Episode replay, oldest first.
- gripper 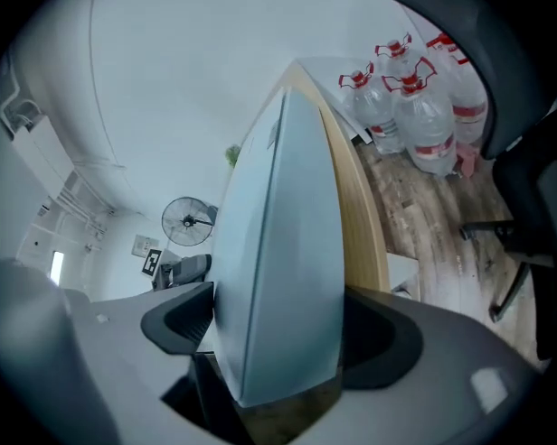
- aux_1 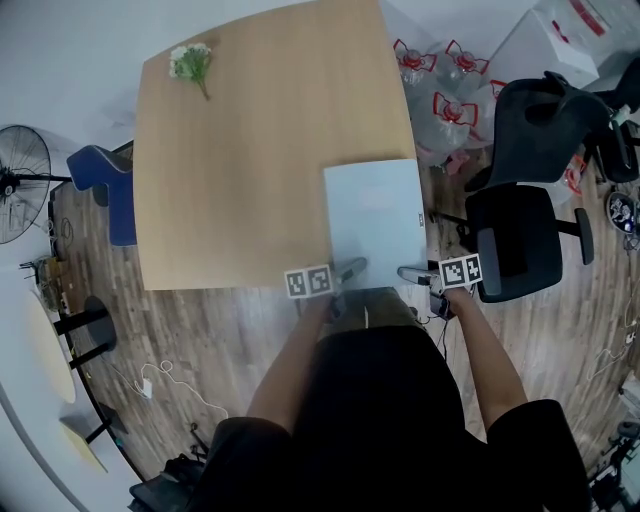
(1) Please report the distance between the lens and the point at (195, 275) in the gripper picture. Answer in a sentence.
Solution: That's 164 mm.
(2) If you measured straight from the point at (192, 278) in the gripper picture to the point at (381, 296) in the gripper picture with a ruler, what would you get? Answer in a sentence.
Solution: They're about 207 mm apart.
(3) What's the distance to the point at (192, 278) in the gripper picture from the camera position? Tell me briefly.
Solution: Roughly 163 mm.
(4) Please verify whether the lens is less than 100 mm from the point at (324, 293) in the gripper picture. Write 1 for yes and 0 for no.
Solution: 1
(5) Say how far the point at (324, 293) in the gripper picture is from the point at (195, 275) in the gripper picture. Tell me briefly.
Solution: roughly 177 mm
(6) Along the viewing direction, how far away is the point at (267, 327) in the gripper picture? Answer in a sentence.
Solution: It's about 42 mm away.
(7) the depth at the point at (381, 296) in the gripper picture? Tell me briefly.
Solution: Somewhere near 56 mm.
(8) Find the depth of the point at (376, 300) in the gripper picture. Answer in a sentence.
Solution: It's about 53 mm away.
